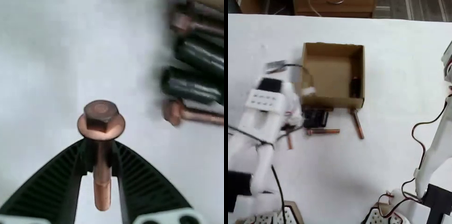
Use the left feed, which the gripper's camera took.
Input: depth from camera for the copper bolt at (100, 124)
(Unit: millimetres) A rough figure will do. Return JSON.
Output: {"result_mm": 104}
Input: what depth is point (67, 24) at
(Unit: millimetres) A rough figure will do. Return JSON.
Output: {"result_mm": 157}
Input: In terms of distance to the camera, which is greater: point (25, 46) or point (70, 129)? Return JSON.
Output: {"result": "point (70, 129)"}
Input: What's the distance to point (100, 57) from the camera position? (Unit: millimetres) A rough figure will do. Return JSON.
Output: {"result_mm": 165}
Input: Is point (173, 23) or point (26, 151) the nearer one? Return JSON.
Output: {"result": "point (173, 23)"}
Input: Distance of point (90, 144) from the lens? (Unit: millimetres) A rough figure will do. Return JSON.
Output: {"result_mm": 118}
